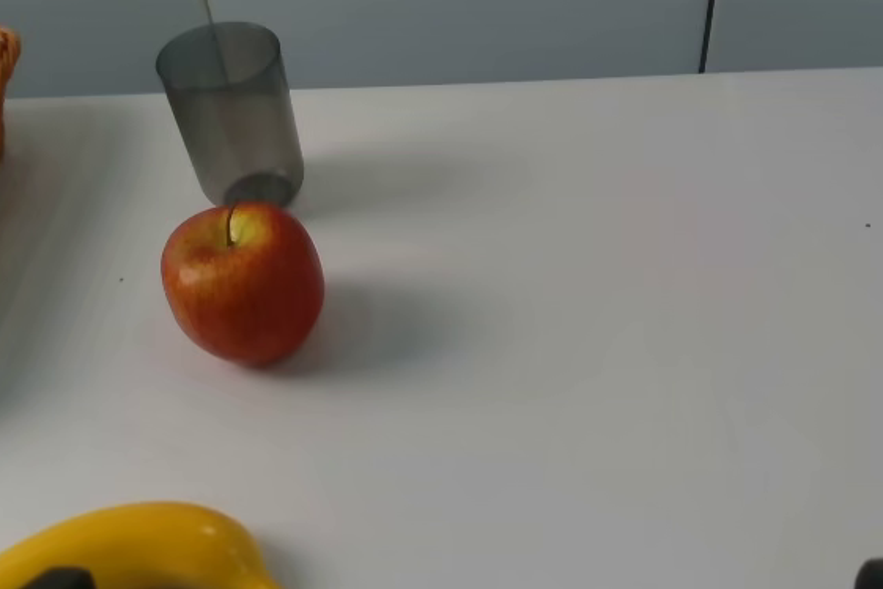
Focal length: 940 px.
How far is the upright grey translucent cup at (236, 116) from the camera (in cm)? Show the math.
Actual span: about 6.4 cm
Opposite edges: (180, 129), (291, 105)
Span in pixels = sqrt((291 - 180)^2 + (129 - 105)^2) = 114 px
Distance from the camera = focal length * actual span / span in pixels = 940 * 6.4 / 114 = 52.8 cm
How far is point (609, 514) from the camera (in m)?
0.419
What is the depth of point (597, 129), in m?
0.613
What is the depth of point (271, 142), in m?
0.552
